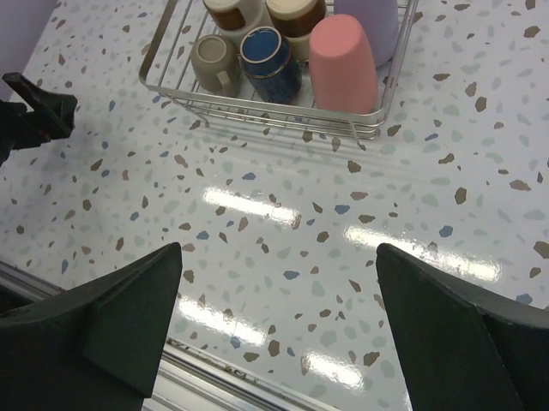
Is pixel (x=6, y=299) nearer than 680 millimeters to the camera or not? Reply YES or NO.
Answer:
YES
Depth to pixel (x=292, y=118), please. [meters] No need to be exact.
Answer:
0.47 meters
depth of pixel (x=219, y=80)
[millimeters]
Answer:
448 millimeters
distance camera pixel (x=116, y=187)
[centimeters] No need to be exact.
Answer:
52 centimeters
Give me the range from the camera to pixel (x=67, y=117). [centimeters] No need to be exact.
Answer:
50 centimeters
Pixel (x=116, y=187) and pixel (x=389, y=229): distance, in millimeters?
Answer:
411 millimeters
